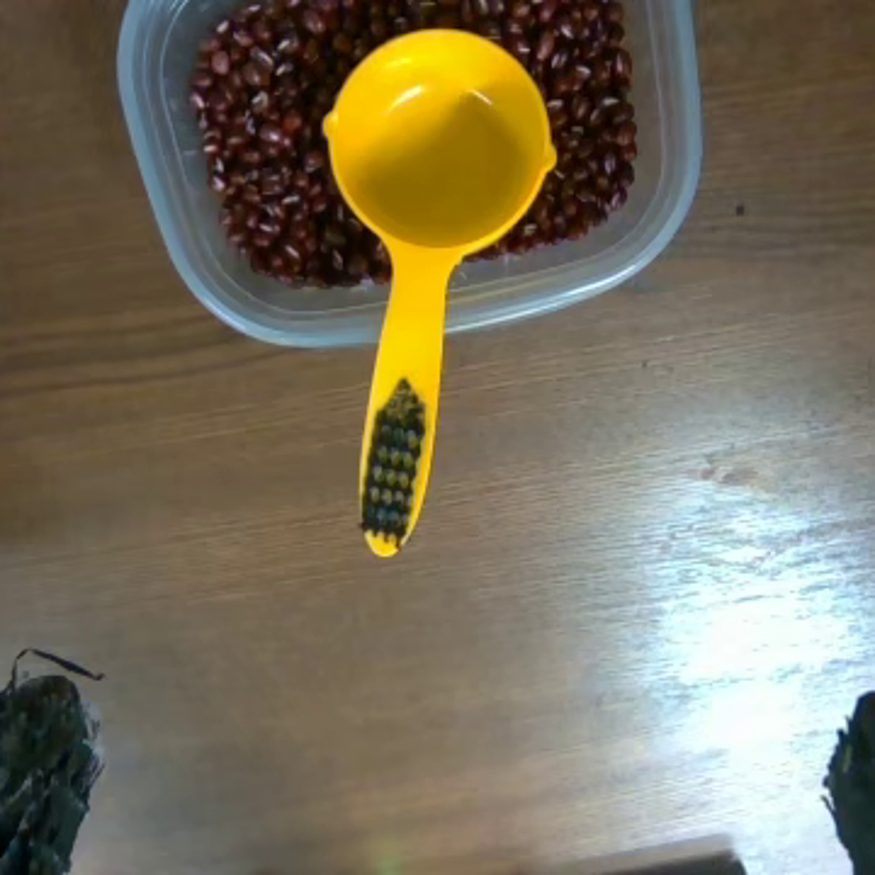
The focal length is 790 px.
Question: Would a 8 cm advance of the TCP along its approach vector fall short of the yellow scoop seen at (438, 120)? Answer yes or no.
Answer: yes

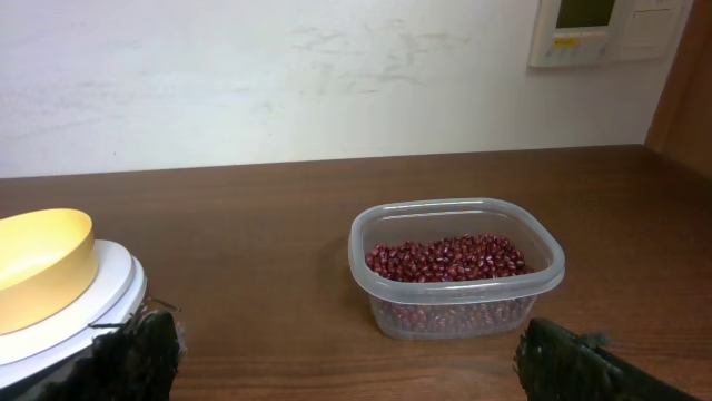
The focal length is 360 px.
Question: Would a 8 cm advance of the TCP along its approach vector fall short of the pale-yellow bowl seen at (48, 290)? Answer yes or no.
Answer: yes

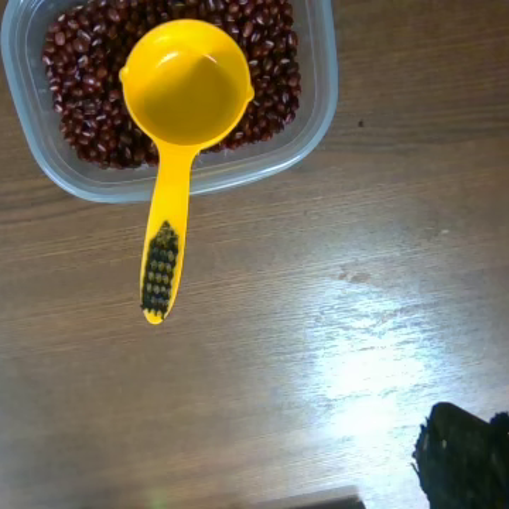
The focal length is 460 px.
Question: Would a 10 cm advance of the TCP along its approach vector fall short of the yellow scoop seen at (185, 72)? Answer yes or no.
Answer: yes

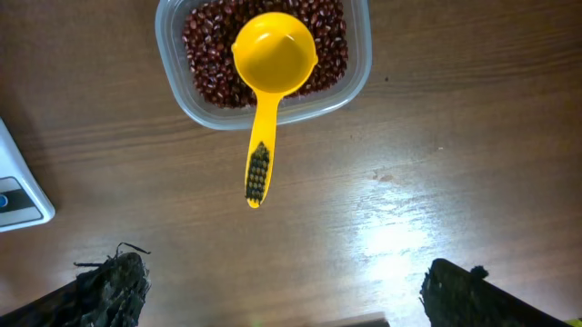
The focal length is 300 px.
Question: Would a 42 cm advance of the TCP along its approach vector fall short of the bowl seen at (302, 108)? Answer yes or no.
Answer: no

